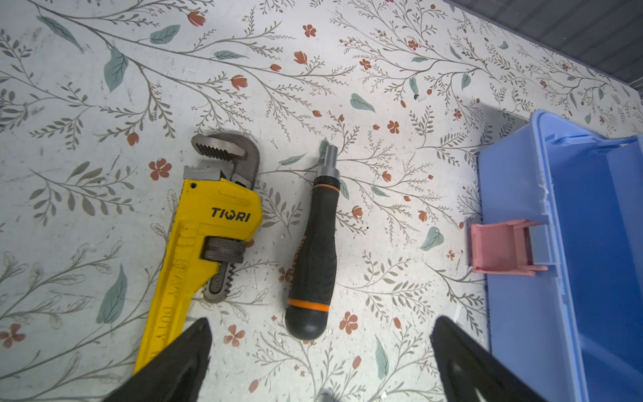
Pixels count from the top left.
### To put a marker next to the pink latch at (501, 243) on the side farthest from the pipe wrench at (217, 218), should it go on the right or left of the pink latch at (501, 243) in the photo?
right

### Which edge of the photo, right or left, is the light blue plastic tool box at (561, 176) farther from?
left

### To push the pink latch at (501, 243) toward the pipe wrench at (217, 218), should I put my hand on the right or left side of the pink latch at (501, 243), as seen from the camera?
right

